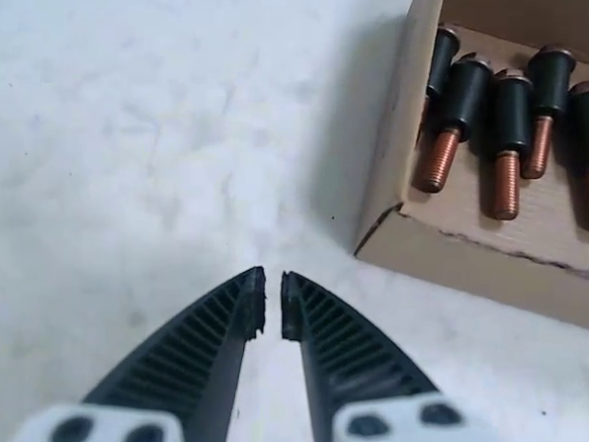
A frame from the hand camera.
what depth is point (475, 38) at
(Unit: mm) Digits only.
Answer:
228
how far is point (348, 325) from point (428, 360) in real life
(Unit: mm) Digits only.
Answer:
70
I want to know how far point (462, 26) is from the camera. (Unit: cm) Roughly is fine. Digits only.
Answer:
23
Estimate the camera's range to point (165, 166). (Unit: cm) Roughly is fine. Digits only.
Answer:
18
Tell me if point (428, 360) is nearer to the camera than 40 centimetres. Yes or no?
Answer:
Yes
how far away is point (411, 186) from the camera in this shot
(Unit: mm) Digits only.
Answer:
190
